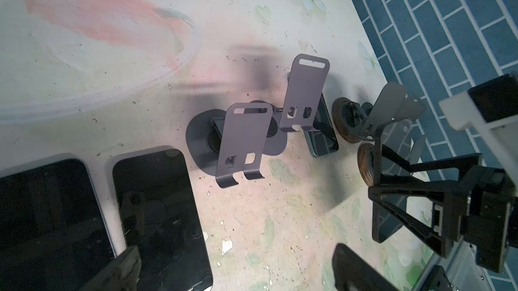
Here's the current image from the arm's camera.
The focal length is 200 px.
Relative to the gripper, the larger dark phone at (45, 234) is on the left.
Moving straight along its axis, the tool tip reaches the level of the larger dark phone at (45, 234) after 5.2 centimetres.
